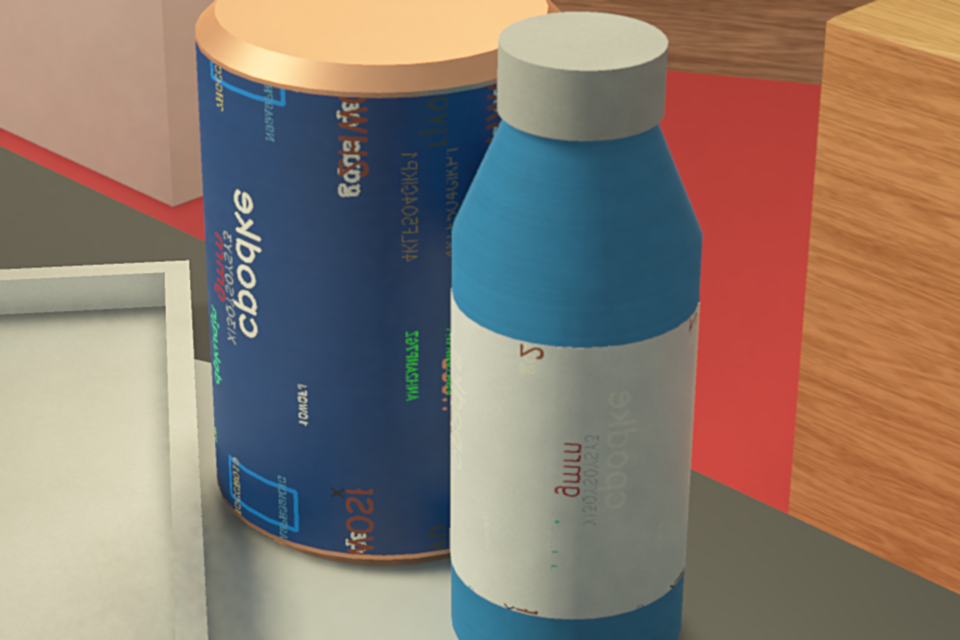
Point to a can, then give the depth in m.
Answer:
(340, 258), 0.454 m

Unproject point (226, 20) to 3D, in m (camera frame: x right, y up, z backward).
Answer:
(-0.049, 0.058, -0.460)

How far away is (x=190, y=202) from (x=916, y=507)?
3.642ft

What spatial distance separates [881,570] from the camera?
1.605ft

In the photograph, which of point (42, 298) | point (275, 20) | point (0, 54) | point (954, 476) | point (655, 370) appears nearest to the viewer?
point (655, 370)

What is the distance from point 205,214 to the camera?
479 mm

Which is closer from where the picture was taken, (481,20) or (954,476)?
(481,20)

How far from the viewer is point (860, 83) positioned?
1.851 metres

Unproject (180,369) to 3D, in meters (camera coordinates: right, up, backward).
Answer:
(-0.068, -0.011, -0.539)

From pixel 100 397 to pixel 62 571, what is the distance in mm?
74

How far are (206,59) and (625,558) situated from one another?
12.5cm

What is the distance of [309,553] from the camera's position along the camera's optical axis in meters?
0.490

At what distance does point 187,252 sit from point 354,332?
6.84 inches

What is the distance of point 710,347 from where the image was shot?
244.5 centimetres

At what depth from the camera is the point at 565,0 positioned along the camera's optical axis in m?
3.153

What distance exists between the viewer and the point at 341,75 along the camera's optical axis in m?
0.439

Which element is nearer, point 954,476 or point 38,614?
point 38,614

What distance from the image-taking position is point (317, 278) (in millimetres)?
457
